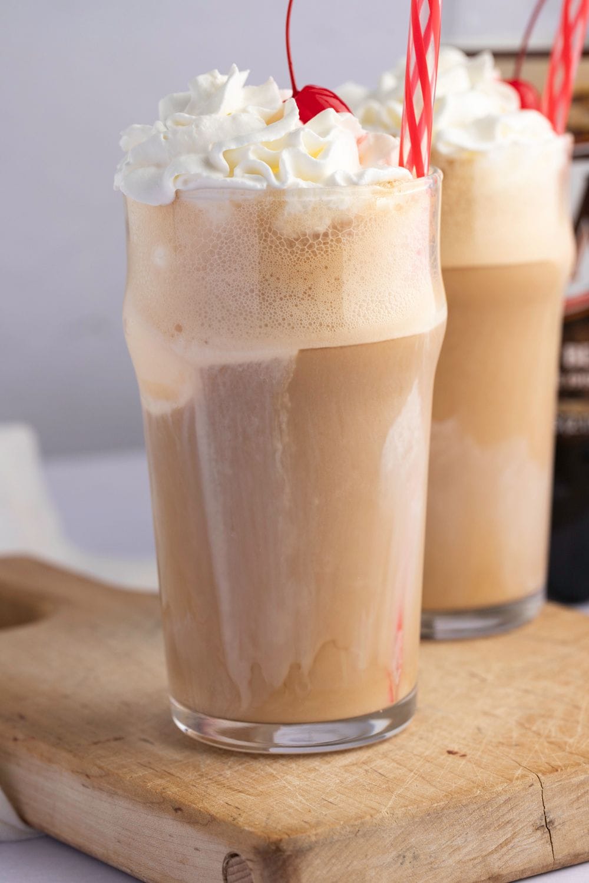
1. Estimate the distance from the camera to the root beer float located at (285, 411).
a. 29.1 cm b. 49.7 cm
b
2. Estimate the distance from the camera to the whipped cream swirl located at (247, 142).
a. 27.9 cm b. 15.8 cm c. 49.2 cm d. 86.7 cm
c
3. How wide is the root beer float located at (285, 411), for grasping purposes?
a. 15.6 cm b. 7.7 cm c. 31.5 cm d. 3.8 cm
b
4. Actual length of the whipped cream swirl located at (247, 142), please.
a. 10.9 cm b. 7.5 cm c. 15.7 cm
b
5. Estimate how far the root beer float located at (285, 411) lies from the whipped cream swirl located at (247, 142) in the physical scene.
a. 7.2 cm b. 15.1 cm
a
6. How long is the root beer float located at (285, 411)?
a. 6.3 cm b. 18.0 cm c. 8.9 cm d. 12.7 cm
b
